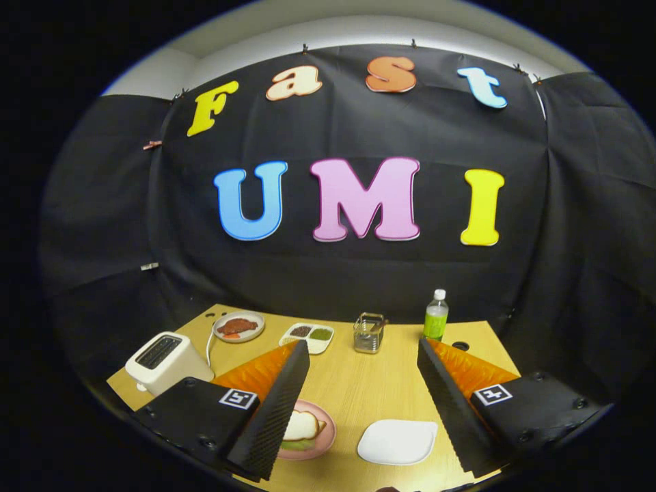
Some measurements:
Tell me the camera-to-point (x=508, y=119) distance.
About 52.8 cm.
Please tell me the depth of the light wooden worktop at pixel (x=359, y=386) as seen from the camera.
About 43.2 cm.
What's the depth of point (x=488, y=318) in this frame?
About 70.9 cm.
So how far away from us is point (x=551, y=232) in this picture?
About 52.6 cm.
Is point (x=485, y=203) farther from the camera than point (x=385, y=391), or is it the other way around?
Point (x=485, y=203).
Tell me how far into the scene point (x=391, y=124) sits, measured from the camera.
About 65.2 cm.
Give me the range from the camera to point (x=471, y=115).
About 57.2 cm.
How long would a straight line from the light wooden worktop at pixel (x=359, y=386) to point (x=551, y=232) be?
About 89.7 cm.
